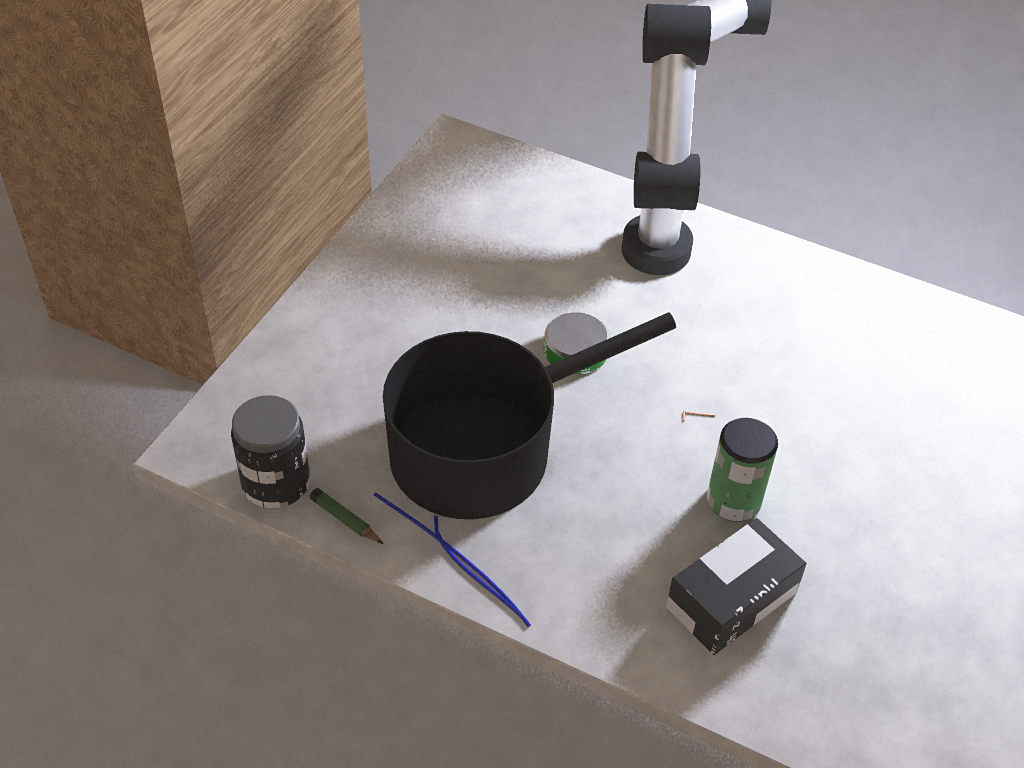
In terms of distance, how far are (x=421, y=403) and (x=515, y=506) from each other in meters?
0.191

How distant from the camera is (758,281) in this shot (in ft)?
6.233

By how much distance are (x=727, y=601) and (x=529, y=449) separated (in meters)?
0.279

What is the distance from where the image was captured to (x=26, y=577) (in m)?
2.394

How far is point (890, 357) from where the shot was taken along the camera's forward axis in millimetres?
1814

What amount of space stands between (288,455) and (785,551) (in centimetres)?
56.9

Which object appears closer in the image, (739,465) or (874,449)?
(739,465)

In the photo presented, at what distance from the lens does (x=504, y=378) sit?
1.711m

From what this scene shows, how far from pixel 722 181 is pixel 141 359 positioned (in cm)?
134.1

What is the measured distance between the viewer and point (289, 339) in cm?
180.6

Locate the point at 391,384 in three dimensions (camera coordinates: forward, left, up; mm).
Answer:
(1633, 143, -1)

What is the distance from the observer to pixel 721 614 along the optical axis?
147.8 centimetres

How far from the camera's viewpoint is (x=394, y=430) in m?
1.566

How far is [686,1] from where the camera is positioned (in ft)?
11.767

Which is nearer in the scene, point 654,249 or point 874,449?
point 874,449

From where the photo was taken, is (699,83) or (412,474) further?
(699,83)

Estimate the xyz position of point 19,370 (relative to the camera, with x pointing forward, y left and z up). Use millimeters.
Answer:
(2702, 967, 27)

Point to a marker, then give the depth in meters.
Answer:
(343,515), 1.607 meters
